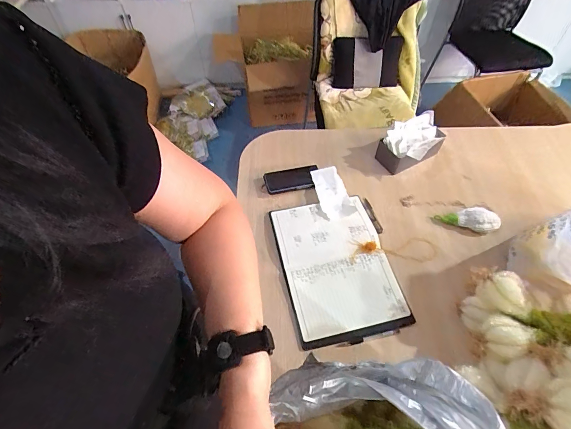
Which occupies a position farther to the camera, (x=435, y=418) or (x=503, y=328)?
(x=503, y=328)

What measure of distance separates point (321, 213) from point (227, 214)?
0.488 m

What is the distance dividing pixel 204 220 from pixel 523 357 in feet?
2.075

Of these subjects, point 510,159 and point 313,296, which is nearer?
point 313,296

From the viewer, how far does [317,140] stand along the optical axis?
3.411 ft

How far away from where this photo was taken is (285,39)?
1864 mm

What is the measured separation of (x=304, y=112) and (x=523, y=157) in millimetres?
1152

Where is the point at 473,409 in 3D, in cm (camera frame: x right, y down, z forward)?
(24.5, 25.4, 43.4)

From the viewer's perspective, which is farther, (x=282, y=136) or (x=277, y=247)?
(x=282, y=136)

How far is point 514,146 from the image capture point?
3.414 feet

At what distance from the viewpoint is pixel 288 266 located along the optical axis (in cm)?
79.4

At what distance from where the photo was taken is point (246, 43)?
2.008 metres

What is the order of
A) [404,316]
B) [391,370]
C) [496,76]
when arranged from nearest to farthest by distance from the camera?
[391,370]
[404,316]
[496,76]

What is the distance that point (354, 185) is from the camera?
940mm

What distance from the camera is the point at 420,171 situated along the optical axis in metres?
0.959

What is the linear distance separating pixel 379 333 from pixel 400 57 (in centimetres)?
140.4

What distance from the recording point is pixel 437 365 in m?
0.454

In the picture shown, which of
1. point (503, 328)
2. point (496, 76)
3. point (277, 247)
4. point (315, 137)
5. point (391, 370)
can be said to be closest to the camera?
point (391, 370)

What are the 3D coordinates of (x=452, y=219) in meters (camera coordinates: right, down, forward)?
(0.436, 0.014, 0.872)

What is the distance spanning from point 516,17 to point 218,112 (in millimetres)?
1939

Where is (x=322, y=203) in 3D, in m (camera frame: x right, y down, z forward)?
(0.099, -0.028, 0.891)

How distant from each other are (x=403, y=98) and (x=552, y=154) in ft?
2.297

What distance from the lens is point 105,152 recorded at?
0.255 meters
